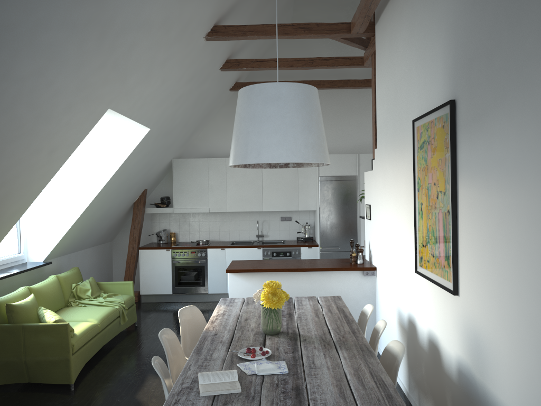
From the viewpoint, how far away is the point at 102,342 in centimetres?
521

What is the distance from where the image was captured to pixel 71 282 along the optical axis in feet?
19.2

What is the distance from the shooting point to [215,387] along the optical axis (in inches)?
91.7

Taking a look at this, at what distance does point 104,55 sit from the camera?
3.66 meters

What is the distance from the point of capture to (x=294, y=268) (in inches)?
206

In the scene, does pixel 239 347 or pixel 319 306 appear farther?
pixel 319 306

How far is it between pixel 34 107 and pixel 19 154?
1.58ft

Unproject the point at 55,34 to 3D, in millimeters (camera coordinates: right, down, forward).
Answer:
(-1364, -1066, 2968)

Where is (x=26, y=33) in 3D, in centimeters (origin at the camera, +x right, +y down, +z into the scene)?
(-143, -99, 274)

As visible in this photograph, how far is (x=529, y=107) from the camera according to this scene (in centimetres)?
200

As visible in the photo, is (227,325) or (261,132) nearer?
(261,132)

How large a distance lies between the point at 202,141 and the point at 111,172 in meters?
2.65

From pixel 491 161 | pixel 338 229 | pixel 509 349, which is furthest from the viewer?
pixel 338 229

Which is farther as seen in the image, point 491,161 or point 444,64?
point 444,64

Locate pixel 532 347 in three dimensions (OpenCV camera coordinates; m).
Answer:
(1.13, 0.62, 2.01)

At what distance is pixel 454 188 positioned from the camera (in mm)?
2821

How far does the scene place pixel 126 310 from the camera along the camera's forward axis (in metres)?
5.85

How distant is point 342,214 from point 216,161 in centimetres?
225

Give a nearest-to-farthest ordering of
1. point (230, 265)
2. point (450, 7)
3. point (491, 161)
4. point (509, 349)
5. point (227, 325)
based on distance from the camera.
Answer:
point (509, 349) → point (491, 161) → point (450, 7) → point (227, 325) → point (230, 265)

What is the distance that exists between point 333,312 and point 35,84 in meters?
2.77

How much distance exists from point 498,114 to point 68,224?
516 centimetres

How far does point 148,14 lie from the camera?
149 inches

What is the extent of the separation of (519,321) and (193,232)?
6.69 meters
